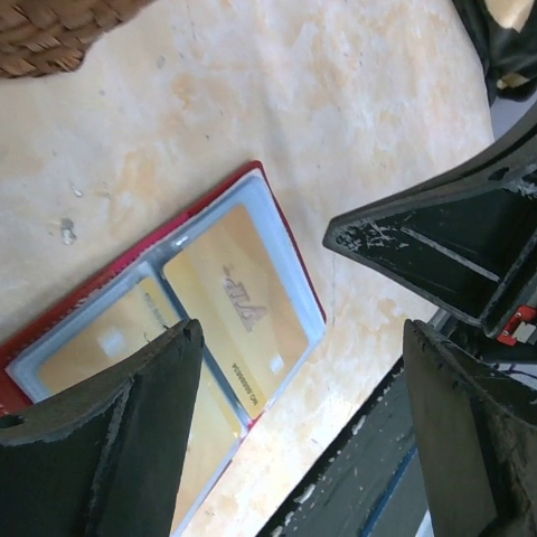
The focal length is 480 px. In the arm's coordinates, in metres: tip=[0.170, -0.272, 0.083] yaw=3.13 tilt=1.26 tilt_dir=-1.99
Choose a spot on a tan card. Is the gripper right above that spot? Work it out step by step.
Tan card: at (222, 276)
Spot straight below the gripper: (156, 338)
Offset right in the picture: about 0.023 m
Offset up in the picture: about 0.027 m
Picture right, in the arm's axes = (cos(yaw), sin(yaw)) = (cos(3.13), sin(3.13)) = (-1.000, 0.012)
Picture up, in the arm's axes = (-sin(yaw), cos(yaw)) = (-0.012, -1.000)
Move = offset right * picture right + offset up * picture up = 0.023 * (-1.000, 0.012) + 0.027 * (-0.012, -1.000) = (-0.023, -0.027) m
Goal = tip + move = (0.170, -0.272) + (-0.023, -0.027) = (0.147, -0.299) m
Length of the move = sqrt((-0.023)^2 + (-0.027)^2) = 0.035 m
Lined up (within 0.02 m)? 0.035 >= 0.02, so no
